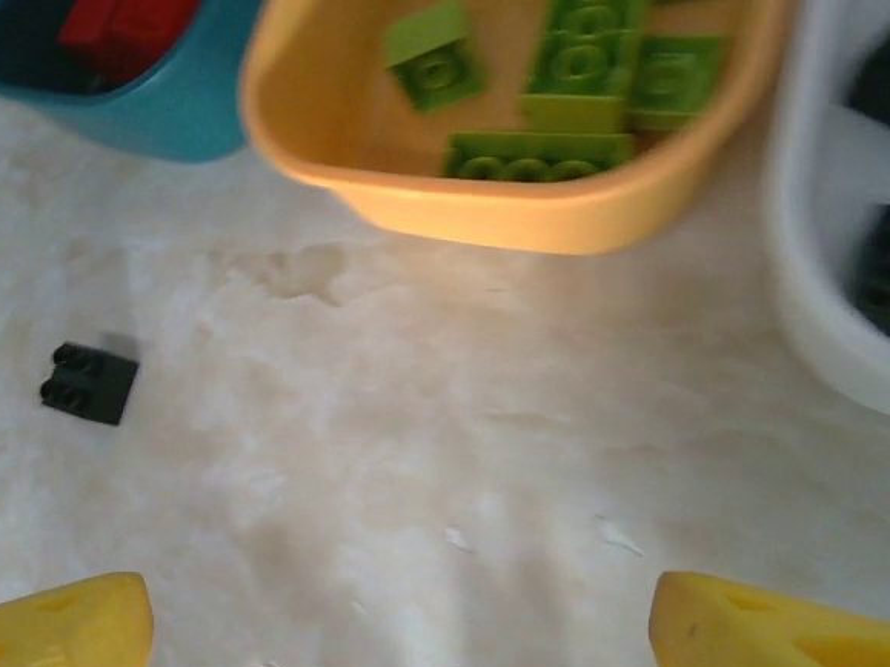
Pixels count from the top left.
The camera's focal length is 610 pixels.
When the small black lego located at x=88, y=384 is dragged toward the photo's centre, which side of it leads, right or left? -> right
In a left-right mirrored copy of the photo, which side of the small black lego located at x=88, y=384 is the lime green lego located at x=431, y=53 on, right or left? -> left
